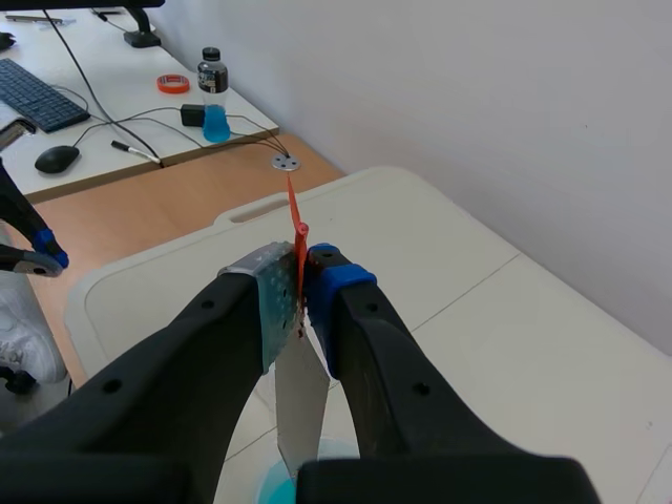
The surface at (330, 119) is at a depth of 103.0 cm.
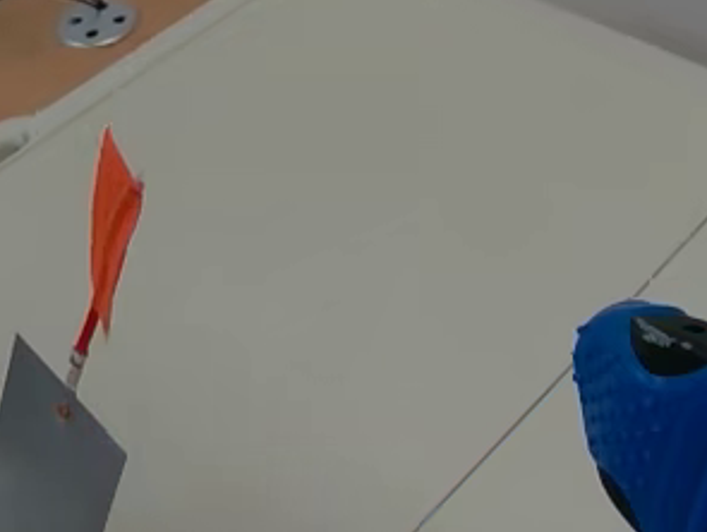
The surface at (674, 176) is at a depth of 39.2 cm.
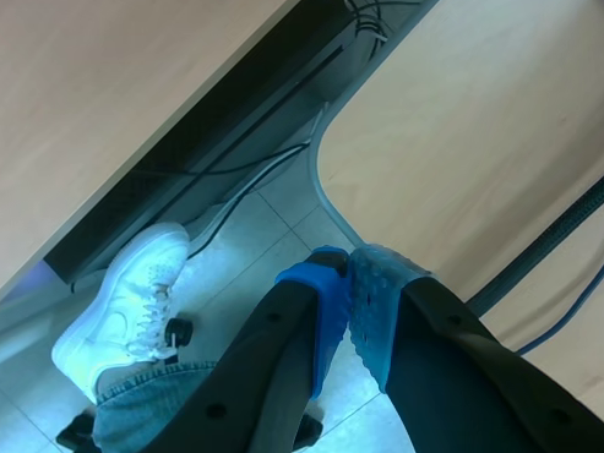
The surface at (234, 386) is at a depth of 7.2 cm.
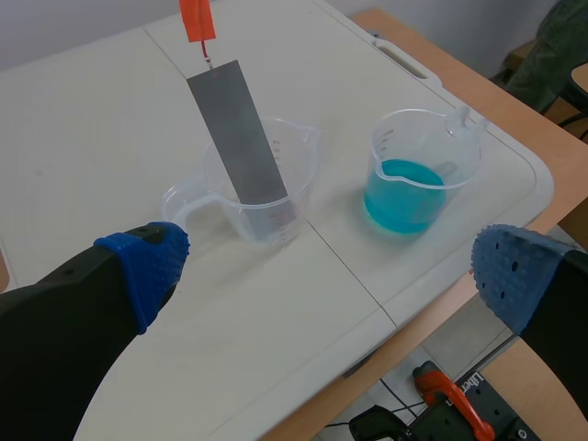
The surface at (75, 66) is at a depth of 46.7 cm.
